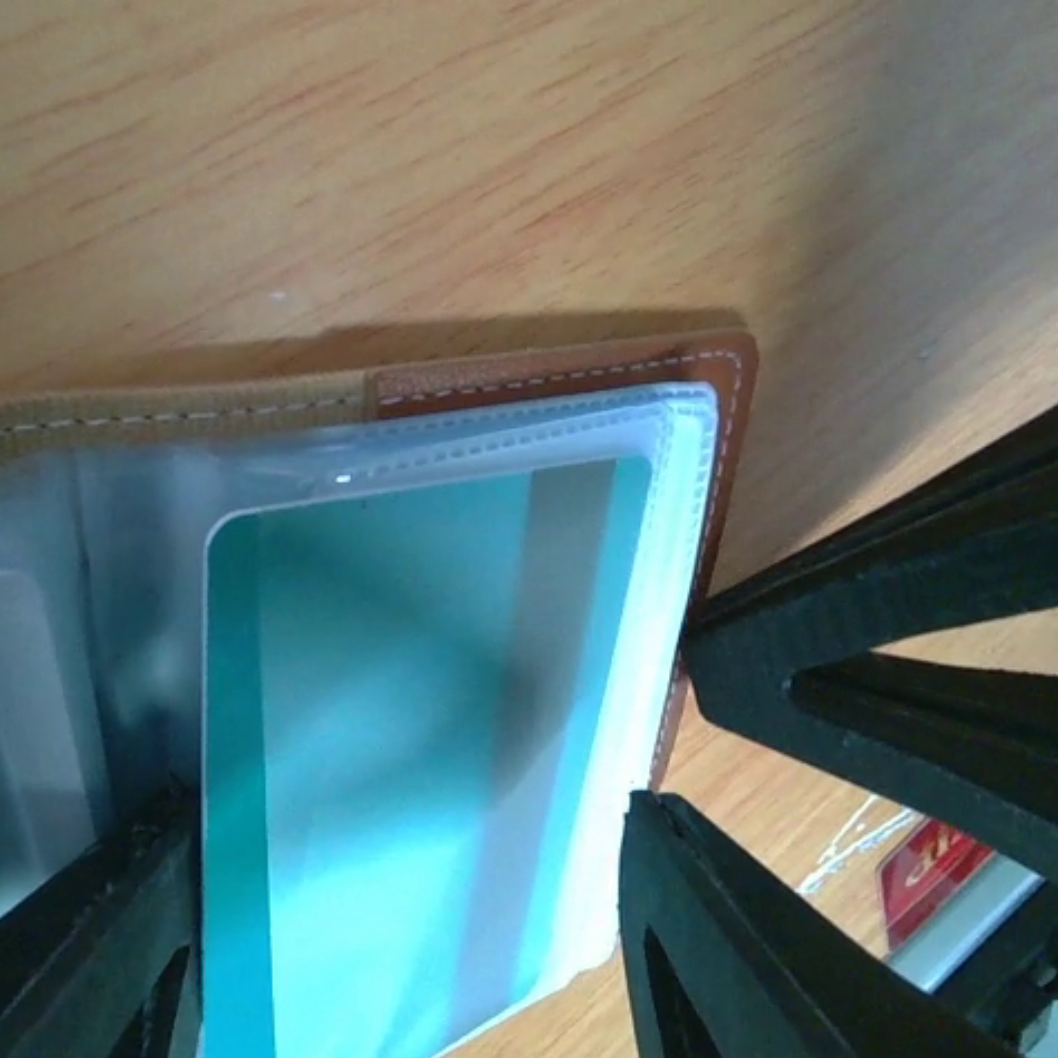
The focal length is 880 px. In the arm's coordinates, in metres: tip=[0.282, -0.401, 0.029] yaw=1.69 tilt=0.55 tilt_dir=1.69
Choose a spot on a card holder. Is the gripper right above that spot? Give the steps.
Card holder: pixel (391, 603)
Where the gripper would land: (364, 771)
Gap right in the picture ~ 0.005 m
Gap up in the picture ~ 0.023 m
Picture right, in the arm's axes = (cos(yaw), sin(yaw)) = (cos(1.69), sin(1.69)) = (-0.119, 0.993)
Picture up, in the arm's axes = (-sin(yaw), cos(yaw)) = (-0.993, -0.119)
Move = gap right * picture right + gap up * picture up = 0.005 * (-0.119, 0.993) + 0.023 * (-0.993, -0.119) = (-0.023, 0.002) m
Target = tip + move = (0.282, -0.401) + (-0.023, 0.002) = (0.259, -0.399) m
Length of the move = sqrt((-0.023)**2 + 0.002**2) = 0.023 m
Lined up (within 0.02 m)? 0.023 >= 0.02, so no
